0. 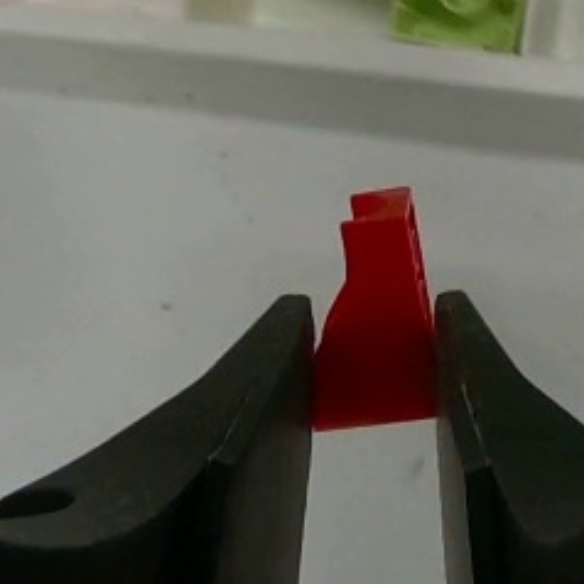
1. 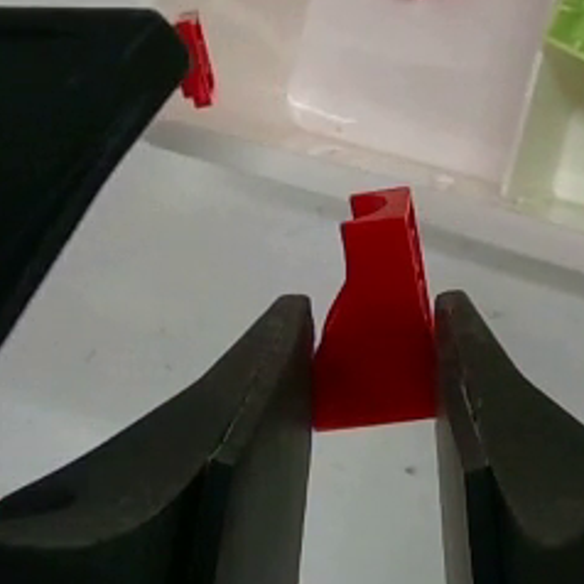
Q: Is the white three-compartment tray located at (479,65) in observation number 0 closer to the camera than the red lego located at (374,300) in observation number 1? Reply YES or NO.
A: NO
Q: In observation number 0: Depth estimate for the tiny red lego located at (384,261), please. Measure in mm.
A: about 142 mm
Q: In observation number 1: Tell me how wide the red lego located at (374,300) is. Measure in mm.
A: about 15 mm
